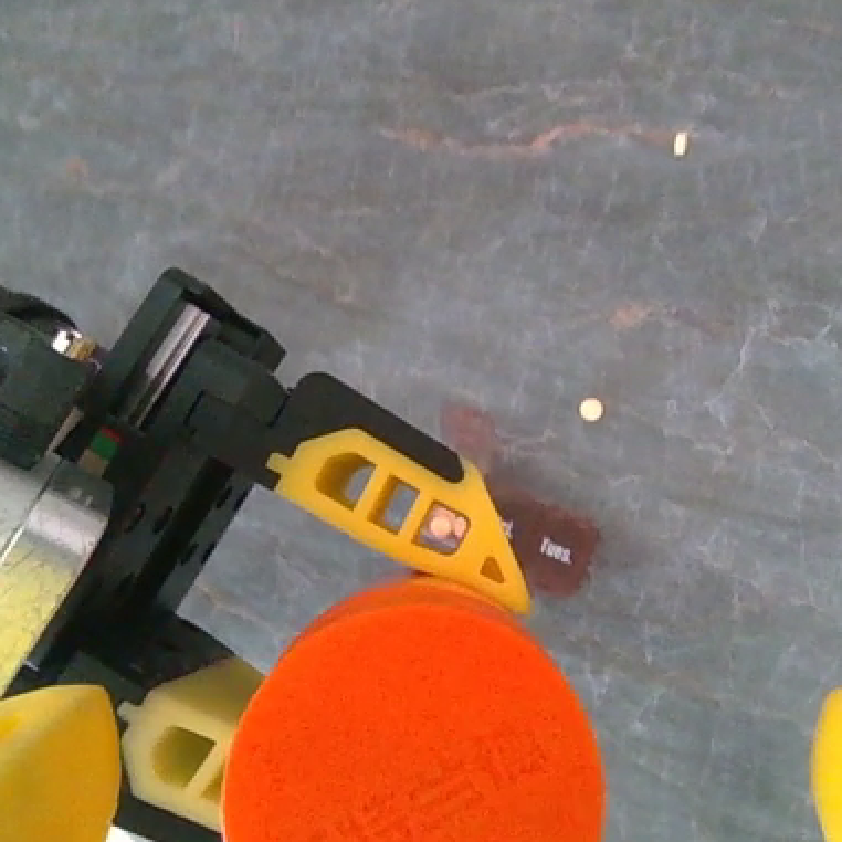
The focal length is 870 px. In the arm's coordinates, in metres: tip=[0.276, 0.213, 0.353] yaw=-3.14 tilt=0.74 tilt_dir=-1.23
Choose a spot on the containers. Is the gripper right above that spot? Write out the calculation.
Containers: at (416, 783)
Where the gripper would land: (510, 709)
Offset right in the picture: about -0.012 m
Offset up in the picture: about -0.009 m
Picture right, in the arm's axes = (cos(yaw), sin(yaw)) = (cos(-3.14), sin(-3.14)) = (-1.000, -0.002)
Picture up, in the arm's axes = (-sin(yaw), cos(yaw)) = (0.002, -1.000)
Move = offset right * picture right + offset up * picture up = -0.012 * (-1.000, -0.002) + (-0.009) * (0.002, -1.000) = (0.012, 0.009) m
Goal = tip + move = (0.276, 0.213) + (0.012, 0.009) = (0.288, 0.222) m
Distance to move = sqrt(0.012^2 + 0.009^2) = 0.015 m
Lined up (within 0.02 m)? 0.015 < 0.02, so yes
